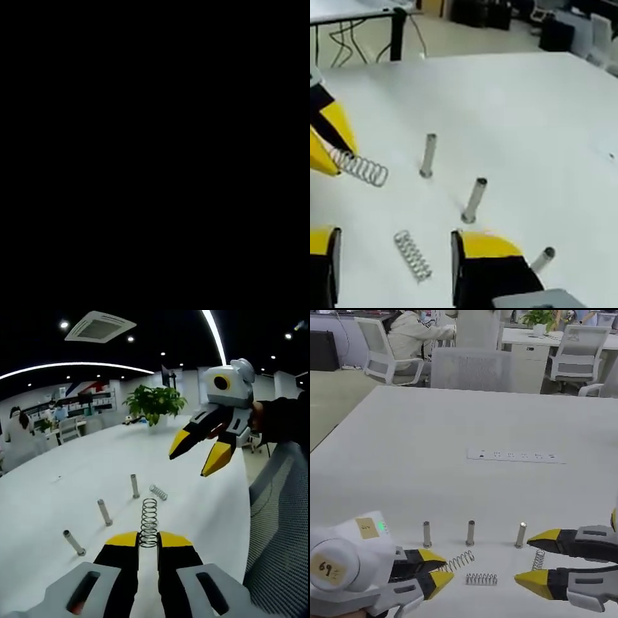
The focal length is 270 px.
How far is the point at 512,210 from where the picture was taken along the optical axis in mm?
323

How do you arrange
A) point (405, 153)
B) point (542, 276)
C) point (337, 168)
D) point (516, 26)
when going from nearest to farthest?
point (337, 168), point (542, 276), point (405, 153), point (516, 26)

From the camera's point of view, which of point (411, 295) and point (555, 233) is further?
point (555, 233)

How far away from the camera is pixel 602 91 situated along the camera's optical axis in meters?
0.763

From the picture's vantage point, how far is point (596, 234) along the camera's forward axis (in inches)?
12.35

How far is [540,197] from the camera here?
35.1cm

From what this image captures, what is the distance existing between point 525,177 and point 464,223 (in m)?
0.125

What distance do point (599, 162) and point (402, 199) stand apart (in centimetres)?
34.3

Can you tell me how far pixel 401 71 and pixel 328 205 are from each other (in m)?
0.400

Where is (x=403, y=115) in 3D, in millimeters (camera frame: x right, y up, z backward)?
(-98, 62, -436)

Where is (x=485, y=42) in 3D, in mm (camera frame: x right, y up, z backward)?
(373, 1617, -3813)

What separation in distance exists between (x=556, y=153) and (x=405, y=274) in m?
0.313

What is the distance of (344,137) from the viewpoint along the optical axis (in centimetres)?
19.6

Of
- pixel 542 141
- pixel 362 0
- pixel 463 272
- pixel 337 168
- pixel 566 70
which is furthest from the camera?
pixel 566 70

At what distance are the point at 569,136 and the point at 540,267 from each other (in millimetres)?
330

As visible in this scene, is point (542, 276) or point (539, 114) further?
point (539, 114)

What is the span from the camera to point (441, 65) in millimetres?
657

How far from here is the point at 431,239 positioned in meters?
0.268

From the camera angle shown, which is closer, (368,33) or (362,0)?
(362,0)

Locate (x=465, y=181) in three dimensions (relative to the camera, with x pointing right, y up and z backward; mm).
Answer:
(3, -35, -347)

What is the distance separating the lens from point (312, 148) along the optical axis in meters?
0.174

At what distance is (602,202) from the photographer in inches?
14.33

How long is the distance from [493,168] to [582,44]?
3.995 m
